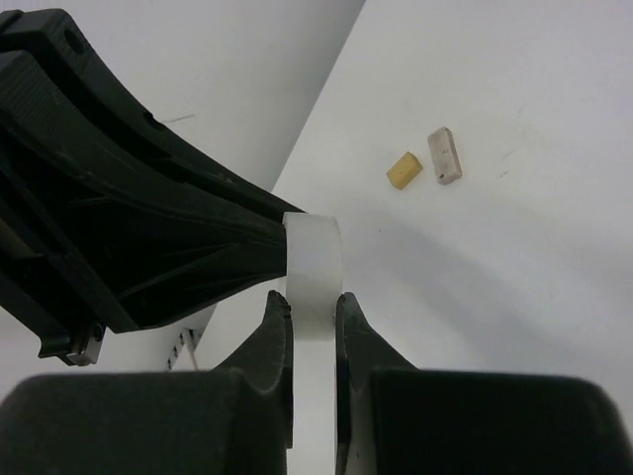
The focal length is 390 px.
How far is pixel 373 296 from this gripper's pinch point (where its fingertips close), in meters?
0.241

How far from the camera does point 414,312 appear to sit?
0.338 metres

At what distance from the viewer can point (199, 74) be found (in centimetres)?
57.9

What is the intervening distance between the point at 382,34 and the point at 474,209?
300 millimetres

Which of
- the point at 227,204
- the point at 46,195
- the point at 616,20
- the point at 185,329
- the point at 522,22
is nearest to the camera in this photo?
the point at 46,195

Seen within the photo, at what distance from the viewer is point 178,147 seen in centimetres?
13.8

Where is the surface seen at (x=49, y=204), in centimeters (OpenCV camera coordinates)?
(-7.3, -1.0, 10.3)

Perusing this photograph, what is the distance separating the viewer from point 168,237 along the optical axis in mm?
133

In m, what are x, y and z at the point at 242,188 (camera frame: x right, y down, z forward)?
(-0.030, -0.020, 0.150)

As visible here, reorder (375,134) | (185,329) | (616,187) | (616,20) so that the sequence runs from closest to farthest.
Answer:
(616,187) → (616,20) → (375,134) → (185,329)

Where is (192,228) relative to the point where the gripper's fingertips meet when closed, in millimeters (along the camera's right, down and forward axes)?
(-42, -27, -17)

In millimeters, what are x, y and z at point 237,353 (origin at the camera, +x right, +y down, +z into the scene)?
(-19, 26, 88)

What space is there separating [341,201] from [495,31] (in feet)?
0.748

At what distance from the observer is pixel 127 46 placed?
0.523m

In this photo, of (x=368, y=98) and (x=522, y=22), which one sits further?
(x=368, y=98)

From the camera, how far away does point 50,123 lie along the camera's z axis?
0.094 m

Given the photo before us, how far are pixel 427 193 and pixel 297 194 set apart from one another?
22.7 centimetres

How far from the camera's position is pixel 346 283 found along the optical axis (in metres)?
0.417

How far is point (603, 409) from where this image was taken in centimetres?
3.2

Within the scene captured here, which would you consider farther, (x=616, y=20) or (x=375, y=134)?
(x=375, y=134)

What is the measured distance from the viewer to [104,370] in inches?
28.05

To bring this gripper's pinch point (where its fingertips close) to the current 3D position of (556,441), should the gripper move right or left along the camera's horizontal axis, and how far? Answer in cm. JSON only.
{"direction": "right", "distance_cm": 2.1}

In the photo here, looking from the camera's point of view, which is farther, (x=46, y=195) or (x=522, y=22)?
(x=522, y=22)

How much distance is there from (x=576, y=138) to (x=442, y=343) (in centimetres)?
18.0

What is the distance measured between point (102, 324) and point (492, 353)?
0.249 metres

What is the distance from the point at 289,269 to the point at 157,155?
6.0 centimetres

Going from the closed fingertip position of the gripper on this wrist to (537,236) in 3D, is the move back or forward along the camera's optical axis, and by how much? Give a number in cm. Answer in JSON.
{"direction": "forward", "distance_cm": 12.7}
